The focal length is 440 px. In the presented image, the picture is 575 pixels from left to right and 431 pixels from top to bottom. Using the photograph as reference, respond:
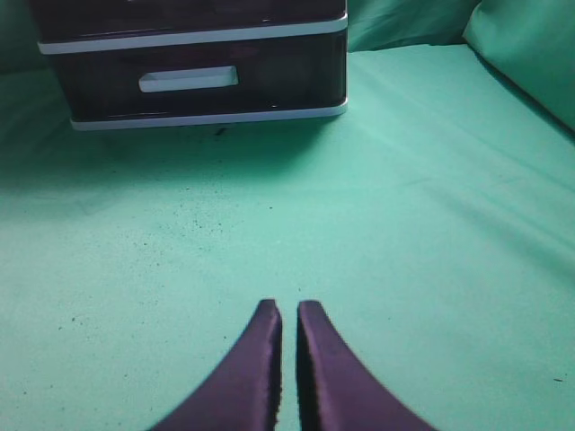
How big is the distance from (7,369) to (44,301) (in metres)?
0.050

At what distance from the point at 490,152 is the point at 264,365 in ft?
1.146

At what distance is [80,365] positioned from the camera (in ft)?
0.877

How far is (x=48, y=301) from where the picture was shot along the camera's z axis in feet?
1.008

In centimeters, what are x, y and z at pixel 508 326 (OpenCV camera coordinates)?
(12.9, 7.5, 26.2)

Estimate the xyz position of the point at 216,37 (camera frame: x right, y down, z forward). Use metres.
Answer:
(-0.068, -0.150, 0.410)

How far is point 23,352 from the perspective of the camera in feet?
0.916

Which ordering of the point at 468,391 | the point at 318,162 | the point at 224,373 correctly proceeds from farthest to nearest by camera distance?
the point at 318,162
the point at 468,391
the point at 224,373

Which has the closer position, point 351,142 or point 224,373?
point 224,373

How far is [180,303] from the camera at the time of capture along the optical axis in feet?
0.965

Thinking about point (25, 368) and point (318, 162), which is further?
point (318, 162)

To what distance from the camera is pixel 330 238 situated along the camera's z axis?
0.324 m

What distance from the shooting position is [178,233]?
1.115ft

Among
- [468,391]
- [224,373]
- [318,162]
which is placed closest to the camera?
[224,373]

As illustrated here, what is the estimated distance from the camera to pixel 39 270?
32.8 cm

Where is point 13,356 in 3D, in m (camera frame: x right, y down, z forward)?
(-0.173, 0.098, 0.277)

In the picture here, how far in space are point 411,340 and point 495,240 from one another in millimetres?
104

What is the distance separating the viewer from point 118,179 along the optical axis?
1.289 feet

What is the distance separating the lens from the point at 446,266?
0.297m

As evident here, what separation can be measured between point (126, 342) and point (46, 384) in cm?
4.8

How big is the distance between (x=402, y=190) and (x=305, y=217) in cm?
8.1

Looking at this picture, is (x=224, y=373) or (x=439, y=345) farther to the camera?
(x=439, y=345)

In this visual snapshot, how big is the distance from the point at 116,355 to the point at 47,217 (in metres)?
0.156
